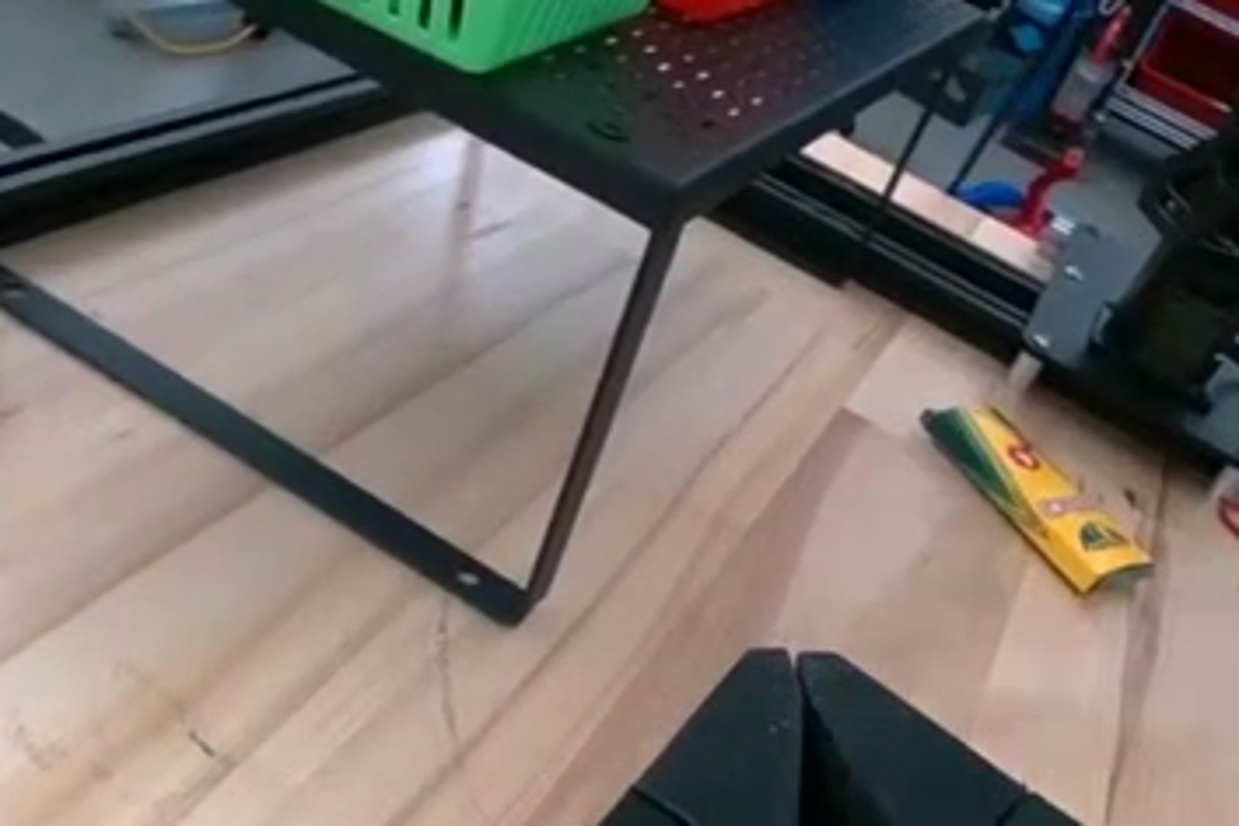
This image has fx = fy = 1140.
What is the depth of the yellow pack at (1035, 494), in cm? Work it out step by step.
Real size ≈ 9.8 cm
Edges: (950, 409), (1121, 580)
Size in the image = sqrt((1121 - 950)^2 + (580 - 409)^2) = 242 px
Distance from the camera = focal length * real size / size in the image = 1140 * 9.8 / 242 = 46.2 cm
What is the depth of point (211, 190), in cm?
42.8
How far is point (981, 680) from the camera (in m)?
0.367
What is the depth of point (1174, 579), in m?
0.455
